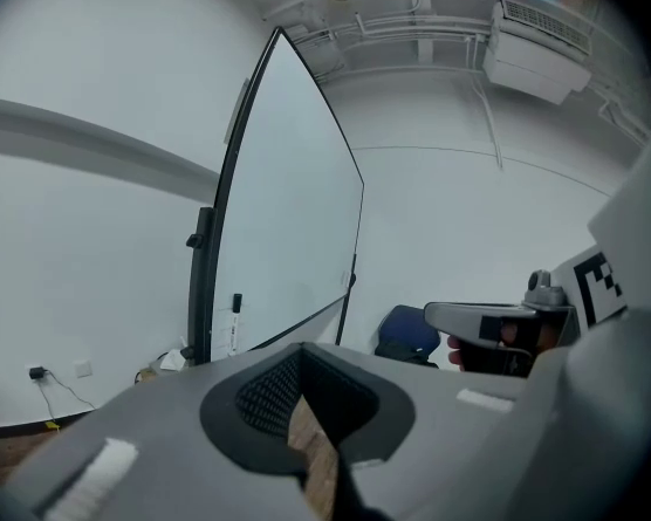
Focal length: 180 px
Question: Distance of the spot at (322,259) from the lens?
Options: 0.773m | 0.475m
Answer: 0.773m

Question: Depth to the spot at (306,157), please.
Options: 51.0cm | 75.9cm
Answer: 51.0cm

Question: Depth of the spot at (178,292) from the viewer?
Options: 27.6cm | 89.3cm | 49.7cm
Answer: 89.3cm

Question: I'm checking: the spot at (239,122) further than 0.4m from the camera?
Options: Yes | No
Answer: No

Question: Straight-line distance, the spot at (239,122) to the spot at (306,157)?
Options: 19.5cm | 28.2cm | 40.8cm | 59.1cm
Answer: 28.2cm

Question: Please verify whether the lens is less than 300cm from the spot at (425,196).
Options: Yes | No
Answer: Yes

